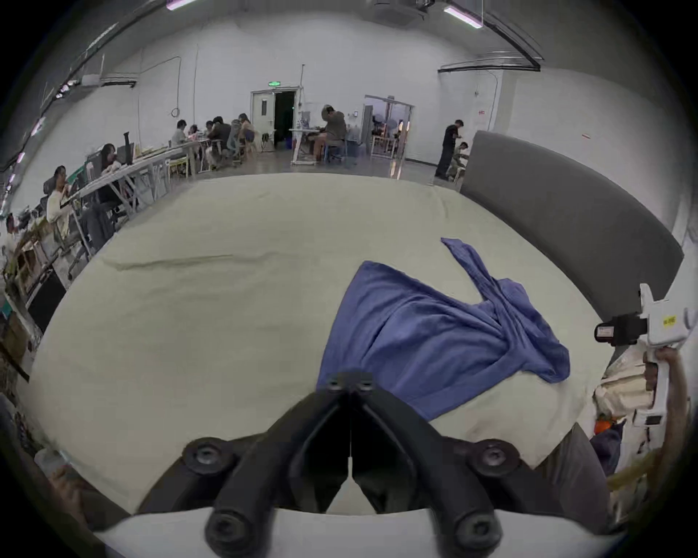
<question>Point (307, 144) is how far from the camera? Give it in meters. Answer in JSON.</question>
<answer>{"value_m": 3.79}</answer>
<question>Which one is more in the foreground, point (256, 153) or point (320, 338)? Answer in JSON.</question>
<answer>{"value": "point (320, 338)"}</answer>
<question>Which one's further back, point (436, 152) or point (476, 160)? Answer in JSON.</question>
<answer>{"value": "point (436, 152)"}</answer>
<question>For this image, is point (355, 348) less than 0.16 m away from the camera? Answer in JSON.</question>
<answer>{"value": false}</answer>
